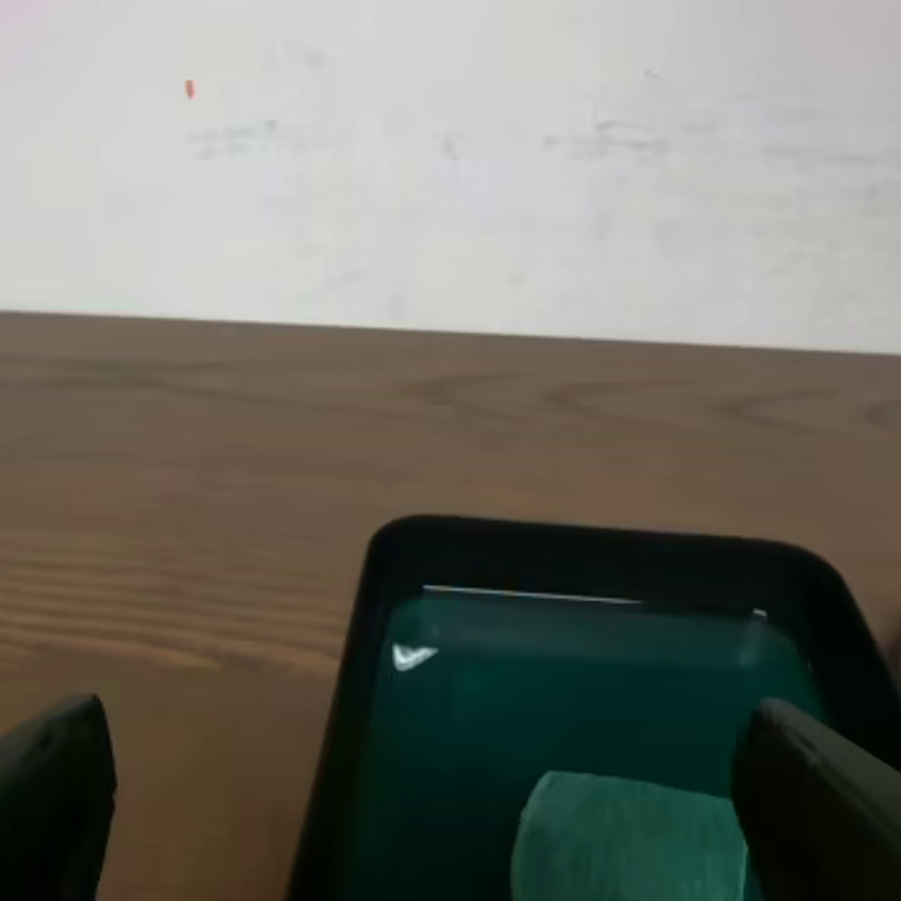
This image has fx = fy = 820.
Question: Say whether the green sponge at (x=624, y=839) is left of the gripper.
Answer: No.

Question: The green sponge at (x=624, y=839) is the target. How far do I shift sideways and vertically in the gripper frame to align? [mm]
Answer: 56 mm to the right, 124 mm down.

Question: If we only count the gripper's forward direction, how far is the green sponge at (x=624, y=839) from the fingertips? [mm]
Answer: 84 mm.

